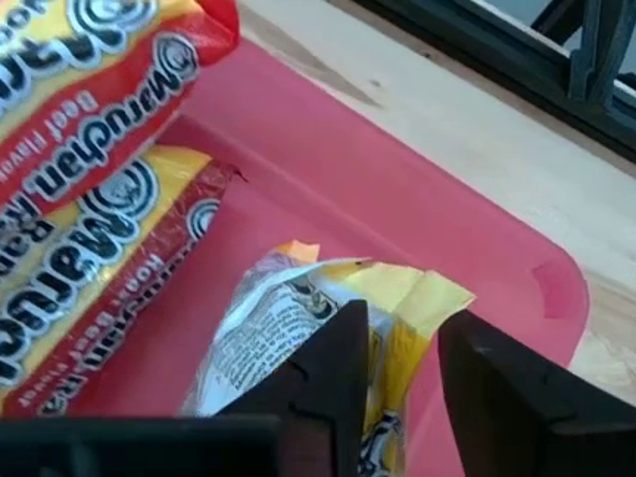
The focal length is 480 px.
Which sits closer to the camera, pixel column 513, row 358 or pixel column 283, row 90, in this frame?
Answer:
pixel column 513, row 358
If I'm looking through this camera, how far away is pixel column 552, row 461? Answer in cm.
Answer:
5.4 cm
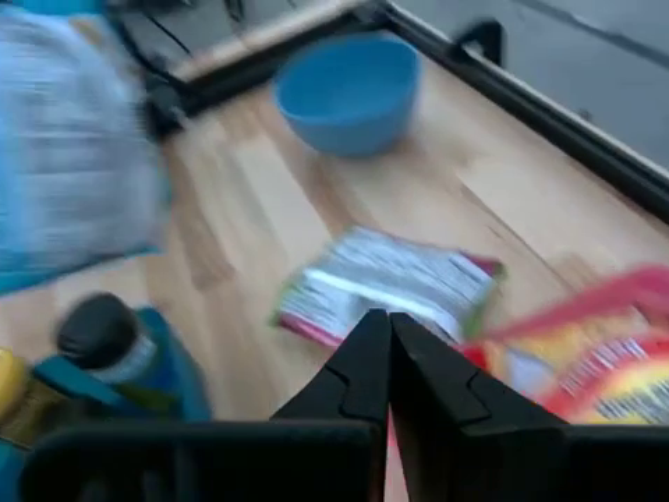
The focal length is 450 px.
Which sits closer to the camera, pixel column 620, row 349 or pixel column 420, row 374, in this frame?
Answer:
pixel column 420, row 374
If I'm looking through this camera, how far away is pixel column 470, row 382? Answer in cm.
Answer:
6.8 cm
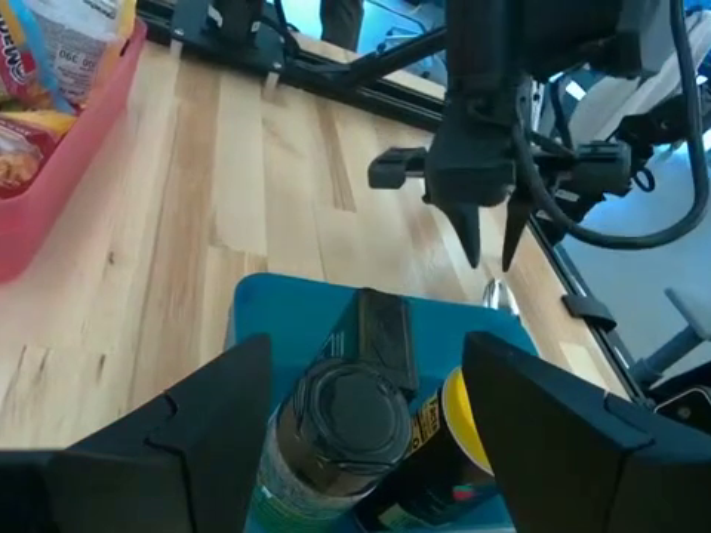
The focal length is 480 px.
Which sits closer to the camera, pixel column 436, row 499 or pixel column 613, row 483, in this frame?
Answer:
pixel column 613, row 483
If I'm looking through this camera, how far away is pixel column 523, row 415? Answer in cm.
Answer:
8.3 cm
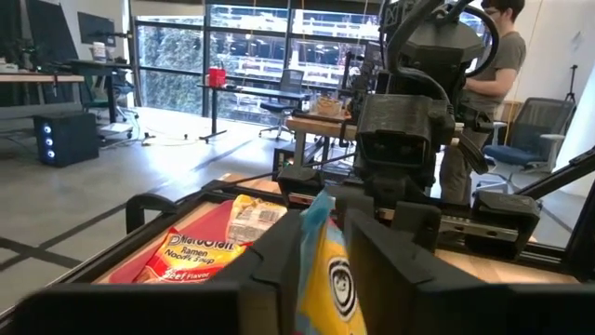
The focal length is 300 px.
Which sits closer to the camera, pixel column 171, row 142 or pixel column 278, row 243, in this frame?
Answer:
pixel column 278, row 243
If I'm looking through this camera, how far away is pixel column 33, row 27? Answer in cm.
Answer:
358.7 cm
